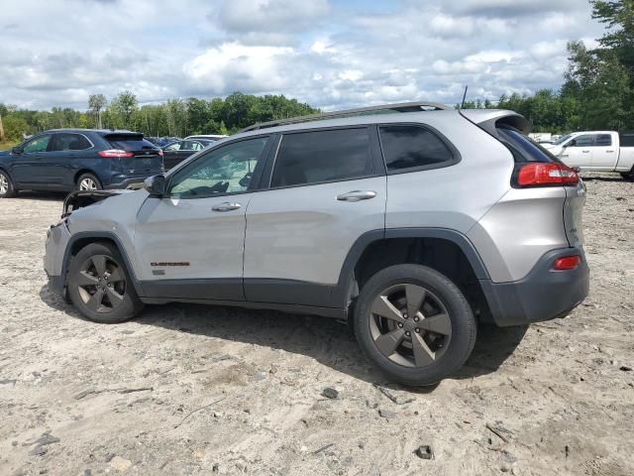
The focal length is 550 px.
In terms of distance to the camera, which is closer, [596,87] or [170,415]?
[170,415]

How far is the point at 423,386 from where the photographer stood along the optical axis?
11.9 ft

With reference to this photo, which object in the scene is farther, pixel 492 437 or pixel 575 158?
pixel 575 158

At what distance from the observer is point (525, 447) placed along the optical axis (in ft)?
9.73

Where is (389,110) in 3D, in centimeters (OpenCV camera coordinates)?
(53, -92, 401)

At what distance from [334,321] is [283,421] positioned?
1.76 m

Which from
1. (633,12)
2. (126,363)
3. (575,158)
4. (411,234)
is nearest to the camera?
(411,234)

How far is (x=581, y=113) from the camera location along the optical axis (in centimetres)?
4181

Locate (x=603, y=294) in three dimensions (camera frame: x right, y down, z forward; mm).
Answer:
(2821, 551, 5449)

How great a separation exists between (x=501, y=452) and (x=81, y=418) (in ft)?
8.01

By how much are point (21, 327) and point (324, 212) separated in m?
3.06

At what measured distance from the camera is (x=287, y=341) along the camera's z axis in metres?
4.50

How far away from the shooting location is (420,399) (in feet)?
11.5

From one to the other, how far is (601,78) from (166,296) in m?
40.0

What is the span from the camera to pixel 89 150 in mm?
12133

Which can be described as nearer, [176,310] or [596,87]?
[176,310]

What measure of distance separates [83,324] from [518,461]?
3.78m

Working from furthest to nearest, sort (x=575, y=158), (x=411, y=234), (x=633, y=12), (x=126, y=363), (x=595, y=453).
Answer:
(x=633, y=12)
(x=575, y=158)
(x=126, y=363)
(x=411, y=234)
(x=595, y=453)

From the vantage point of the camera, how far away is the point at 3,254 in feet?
25.3

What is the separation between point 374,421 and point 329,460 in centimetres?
46

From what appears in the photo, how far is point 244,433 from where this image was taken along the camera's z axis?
10.4 feet

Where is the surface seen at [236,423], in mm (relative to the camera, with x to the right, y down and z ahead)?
(-477, 1098, 3273)

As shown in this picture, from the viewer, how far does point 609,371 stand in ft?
12.5
